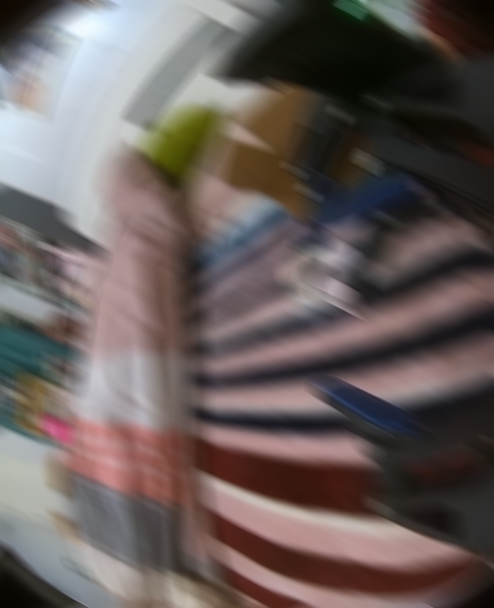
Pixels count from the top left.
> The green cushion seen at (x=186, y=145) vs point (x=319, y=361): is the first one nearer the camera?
no
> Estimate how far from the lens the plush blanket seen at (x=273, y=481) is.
about 25.5 cm
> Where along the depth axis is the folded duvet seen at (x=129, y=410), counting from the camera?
about 39.1 cm
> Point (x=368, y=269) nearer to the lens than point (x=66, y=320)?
yes
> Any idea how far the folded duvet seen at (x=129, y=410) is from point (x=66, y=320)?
about 202.1 cm
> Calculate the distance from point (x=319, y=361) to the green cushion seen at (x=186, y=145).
about 71.2 cm
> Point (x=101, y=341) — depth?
about 47.3 cm
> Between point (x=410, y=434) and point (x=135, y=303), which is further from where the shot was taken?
point (x=135, y=303)
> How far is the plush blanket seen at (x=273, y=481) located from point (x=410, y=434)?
about 28.5 cm
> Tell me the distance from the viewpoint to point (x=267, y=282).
about 39.6 cm
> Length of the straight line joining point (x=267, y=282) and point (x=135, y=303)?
about 30.5 cm
